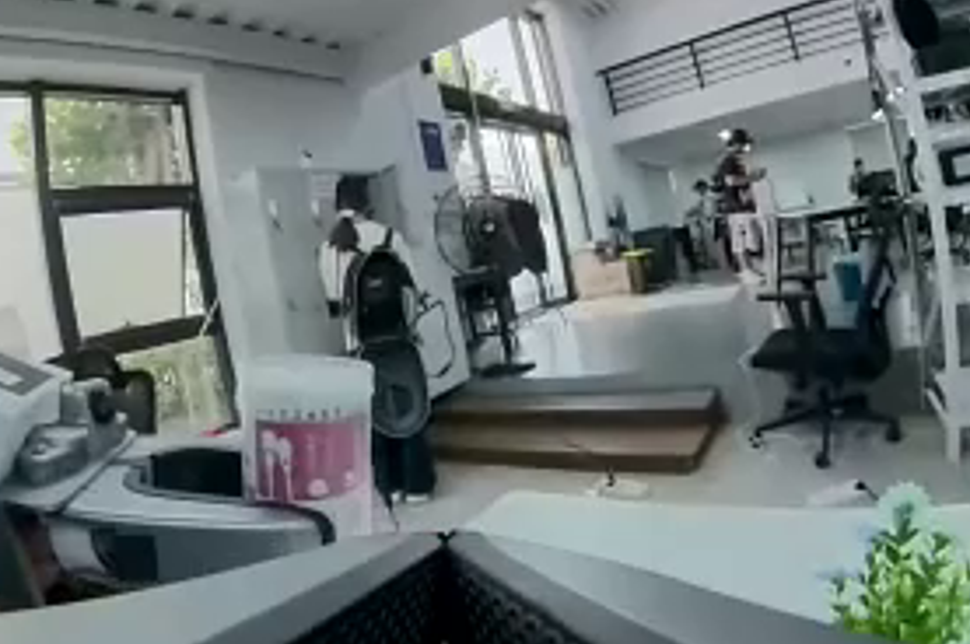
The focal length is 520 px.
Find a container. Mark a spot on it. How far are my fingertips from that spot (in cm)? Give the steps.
Where the fingertips would meet: at (427, 520), depth ≈ 10.7 cm
Container: at (309, 439), depth ≈ 18.8 cm
Forward = object depth − fingertip depth = 18.8 − 10.7 = 8.1 cm
Right of the fingertips ≈ -4.9 cm
Down from the fingertips ≈ 0.9 cm
Straight-line distance = √(forward² + right² + down²) = √(8.1² + (-4.9)² + 0.9²) = 9.5 cm
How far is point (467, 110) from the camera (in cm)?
495.1
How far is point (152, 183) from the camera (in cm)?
288.2
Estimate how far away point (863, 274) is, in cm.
337.8
